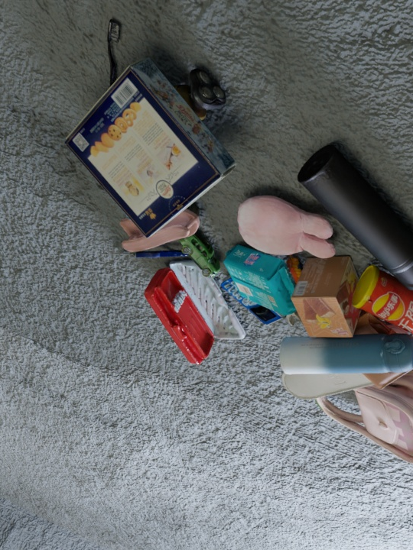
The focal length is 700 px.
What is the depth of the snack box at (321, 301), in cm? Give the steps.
Opposite edges: (325, 258), (325, 337)
True size across the line of sight: about 12.6 cm
Size in the image = 337 - 258 = 79 px
Depth = focal length * true size / size in the image = 700 * 12.6 / 79 = 111.6 cm
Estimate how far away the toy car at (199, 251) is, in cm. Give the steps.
Opposite edges: (180, 239), (217, 273)
True size across the line of sight: about 8.4 cm
Size in the image = sqrt((217 - 180)^2 + (273 - 239)^2) = 50 px
Depth = focal length * true size / size in the image = 700 * 8.4 / 50 = 117.6 cm
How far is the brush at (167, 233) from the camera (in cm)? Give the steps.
Opposite edges: (123, 230), (199, 219)
True size across the line of sight: about 12.5 cm
Size in the image = sqrt((199 - 123)^2 + (230 - 219)^2) = 77 px
Depth = focal length * true size / size in the image = 700 * 12.5 / 77 = 113.6 cm
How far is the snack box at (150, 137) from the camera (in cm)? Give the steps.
Opposite edges: (106, 91), (197, 200)
True size across the line of sight: about 19.4 cm
Size in the image = sqrt((197 - 106)^2 + (200 - 91)^2) = 142 px
Depth = focal length * true size / size in the image = 700 * 19.4 / 142 = 95.6 cm
